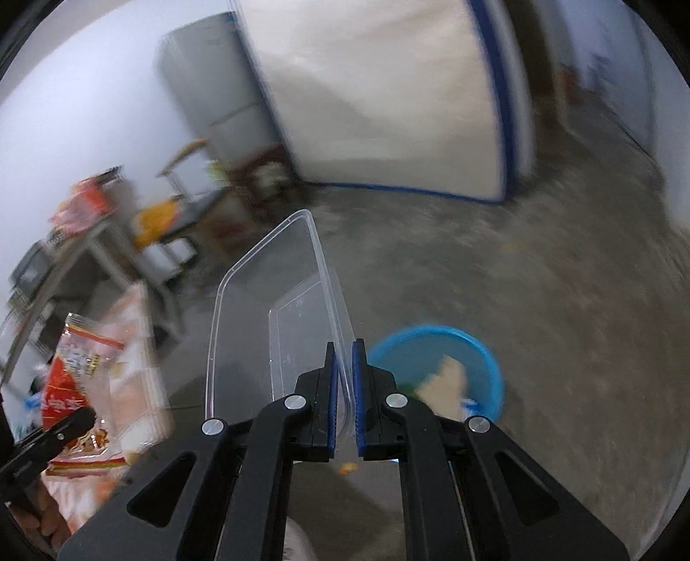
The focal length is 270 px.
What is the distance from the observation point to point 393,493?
17.38 inches

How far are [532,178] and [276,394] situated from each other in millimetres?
1409

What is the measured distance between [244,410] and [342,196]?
4.915 ft

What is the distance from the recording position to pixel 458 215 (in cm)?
101.8

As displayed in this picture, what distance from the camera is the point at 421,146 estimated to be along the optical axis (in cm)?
103.5

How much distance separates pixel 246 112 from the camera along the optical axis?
5.112 feet

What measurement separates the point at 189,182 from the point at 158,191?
30.1 cm

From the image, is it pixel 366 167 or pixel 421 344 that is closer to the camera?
pixel 421 344

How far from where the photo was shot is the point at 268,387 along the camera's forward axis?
0.560 feet

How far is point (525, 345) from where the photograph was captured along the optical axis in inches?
21.90

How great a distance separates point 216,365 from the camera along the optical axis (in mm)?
185

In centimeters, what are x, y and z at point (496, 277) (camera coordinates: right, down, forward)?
(47.4, -1.2, 74.1)

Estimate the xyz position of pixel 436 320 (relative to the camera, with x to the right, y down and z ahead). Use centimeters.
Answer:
(26.1, 11.3, 72.9)

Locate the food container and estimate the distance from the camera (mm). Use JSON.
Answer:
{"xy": [275, 311], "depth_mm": 209}

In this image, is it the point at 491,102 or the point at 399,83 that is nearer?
the point at 491,102

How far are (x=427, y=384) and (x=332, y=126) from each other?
4.479 feet

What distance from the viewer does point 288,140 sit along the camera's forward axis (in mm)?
1685

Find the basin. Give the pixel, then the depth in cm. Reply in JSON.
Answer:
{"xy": [432, 368], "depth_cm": 52.1}

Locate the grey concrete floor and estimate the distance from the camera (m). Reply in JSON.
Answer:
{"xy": [541, 302], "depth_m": 0.612}

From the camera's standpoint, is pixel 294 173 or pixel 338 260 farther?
pixel 294 173
